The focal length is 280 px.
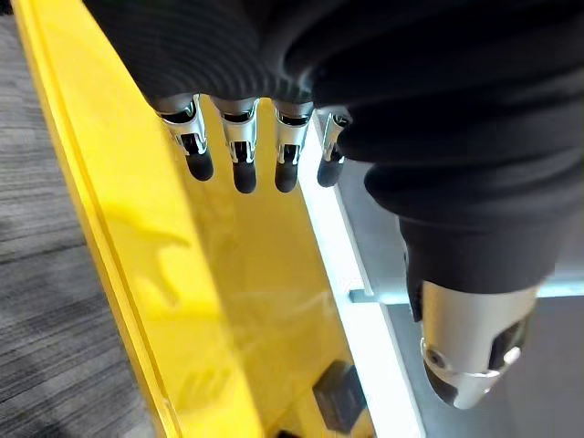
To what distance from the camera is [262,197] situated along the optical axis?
0.518 meters

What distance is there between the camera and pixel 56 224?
48.4cm

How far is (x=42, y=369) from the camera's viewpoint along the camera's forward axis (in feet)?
1.427

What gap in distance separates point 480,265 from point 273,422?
1.566 ft

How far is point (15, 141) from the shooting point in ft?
1.528

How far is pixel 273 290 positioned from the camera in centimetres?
49.0

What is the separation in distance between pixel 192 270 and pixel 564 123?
0.407 m

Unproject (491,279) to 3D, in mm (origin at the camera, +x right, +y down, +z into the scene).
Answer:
(50, 13, 71)

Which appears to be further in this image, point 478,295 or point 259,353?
point 259,353

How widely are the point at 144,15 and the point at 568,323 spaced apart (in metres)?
0.958

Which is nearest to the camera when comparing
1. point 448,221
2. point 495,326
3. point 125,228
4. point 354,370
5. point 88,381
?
point 448,221

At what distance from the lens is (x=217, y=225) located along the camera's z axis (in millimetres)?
437

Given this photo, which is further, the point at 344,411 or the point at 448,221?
the point at 344,411

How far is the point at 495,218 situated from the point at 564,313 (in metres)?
0.887

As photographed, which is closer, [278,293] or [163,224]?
[163,224]

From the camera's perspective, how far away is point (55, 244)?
0.477 metres

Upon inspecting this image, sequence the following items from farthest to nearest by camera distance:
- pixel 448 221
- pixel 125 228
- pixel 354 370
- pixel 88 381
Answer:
pixel 354 370 > pixel 88 381 > pixel 125 228 > pixel 448 221

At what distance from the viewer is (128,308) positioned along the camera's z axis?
0.337 m

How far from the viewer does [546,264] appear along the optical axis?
0.067 meters

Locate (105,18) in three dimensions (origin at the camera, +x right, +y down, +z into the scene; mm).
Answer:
(-43, -47, 62)

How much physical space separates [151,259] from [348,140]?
359 millimetres

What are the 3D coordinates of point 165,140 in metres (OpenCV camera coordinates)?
(-0.195, -0.130, 0.406)

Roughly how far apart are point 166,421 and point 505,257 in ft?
1.361
